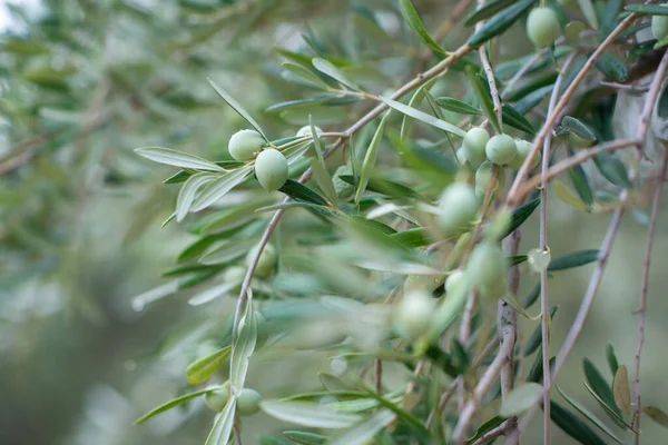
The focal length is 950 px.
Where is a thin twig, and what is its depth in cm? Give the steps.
Location: (647, 286)
Endpoints: (636, 444), (665, 146)
Apparent size = √((665 - 636)² + (444 - 146)²) = 299 px
True size ≈ 17.1 cm
Distance = focal length × true size / apparent size = 950 × 17.1 / 299 = 54.3 cm
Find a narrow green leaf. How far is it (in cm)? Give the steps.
Location: (308, 414)
Endpoints: (261, 406), (356, 422)
Apparent size = √((356 - 261)² + (422 - 406)²) = 96 px
True size ≈ 4.4 cm
Distance = focal length × true size / apparent size = 950 × 4.4 / 96 = 43.5 cm
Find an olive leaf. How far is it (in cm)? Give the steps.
Location: (206, 365)
Endpoints: (187, 378), (231, 347)
Apparent size = √((231 - 187)² + (378 - 347)²) = 54 px
True size ≈ 2.8 cm
Distance = focal length × true size / apparent size = 950 × 2.8 / 54 = 49.3 cm
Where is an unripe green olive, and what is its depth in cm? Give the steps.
Location: (458, 208)
Endpoints: (449, 234), (465, 184)
Apparent size = √((465 - 449)² + (234 - 184)²) = 52 px
True size ≈ 2.1 cm
Distance = focal length × true size / apparent size = 950 × 2.1 / 52 = 38.4 cm
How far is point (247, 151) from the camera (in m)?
0.47
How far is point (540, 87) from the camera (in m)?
0.56
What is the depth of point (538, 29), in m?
0.51
